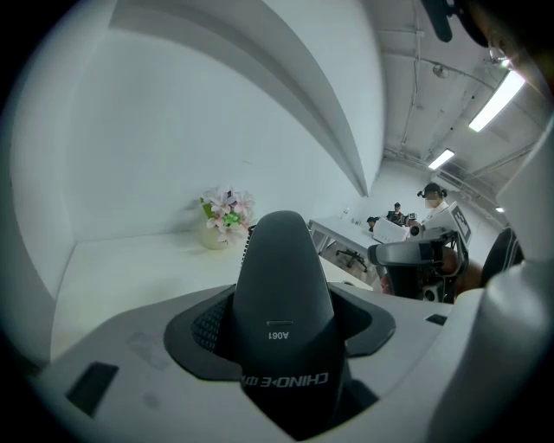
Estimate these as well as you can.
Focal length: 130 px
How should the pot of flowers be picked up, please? Gently by the pot, avoiding the petals.
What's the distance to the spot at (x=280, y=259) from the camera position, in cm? 9.9
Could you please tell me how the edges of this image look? The corners are dark and the view is curved, as if taken through a fisheye lens.
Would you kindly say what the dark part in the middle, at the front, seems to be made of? It seems to be made of matte black plastic or rubber.
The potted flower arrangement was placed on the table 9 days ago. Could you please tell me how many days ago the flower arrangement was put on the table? 9 days ago
